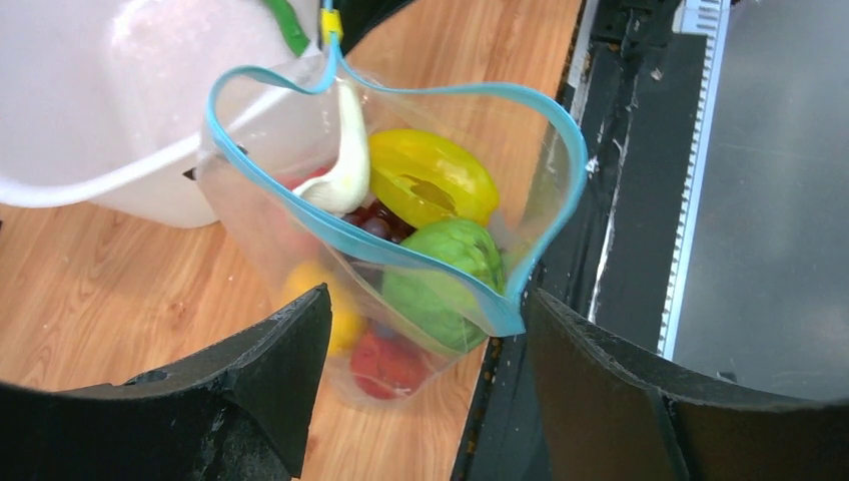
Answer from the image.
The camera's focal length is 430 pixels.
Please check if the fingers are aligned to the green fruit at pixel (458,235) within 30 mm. No
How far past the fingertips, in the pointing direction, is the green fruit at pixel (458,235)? Approx. 63 mm
